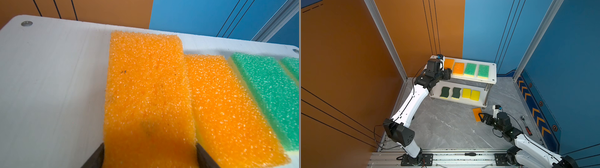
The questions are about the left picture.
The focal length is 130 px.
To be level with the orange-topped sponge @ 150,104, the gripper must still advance 0.010 m.
